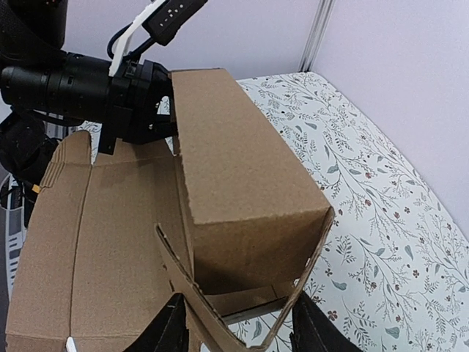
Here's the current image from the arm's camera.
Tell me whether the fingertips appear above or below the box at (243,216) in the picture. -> Below.
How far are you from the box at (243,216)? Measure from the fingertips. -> Approx. 4.3 centimeters.
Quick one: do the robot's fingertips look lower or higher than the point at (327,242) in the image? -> Lower.
